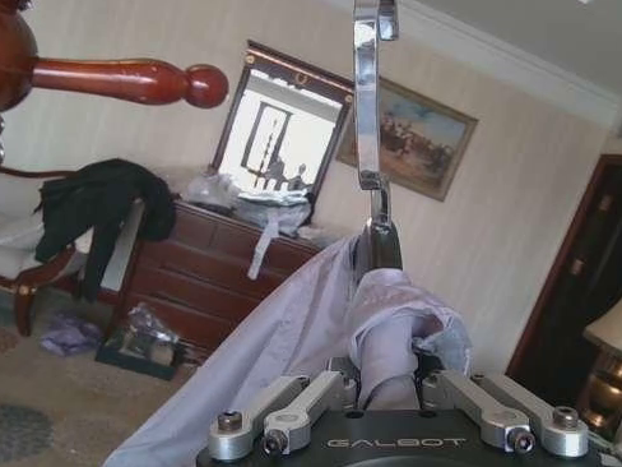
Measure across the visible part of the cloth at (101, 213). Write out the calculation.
Real span ≈ 67.4 cm
Edge pixels: (47, 261), (149, 173)
Span in the image = √((149 - 47)² + (261 - 173)²) = 135 px
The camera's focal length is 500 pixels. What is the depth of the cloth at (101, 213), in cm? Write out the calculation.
Distance from the camera = focal length × real span / span in the image = 500 × 67.4 / 135 = 249.6 cm
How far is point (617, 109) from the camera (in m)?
3.58
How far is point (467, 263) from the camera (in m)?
3.68
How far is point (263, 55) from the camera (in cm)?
312.9
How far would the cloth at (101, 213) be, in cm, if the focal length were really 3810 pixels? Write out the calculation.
Distance from the camera = focal length × real span / span in the image = 3810 × 67.4 / 135 = 1902.2 cm
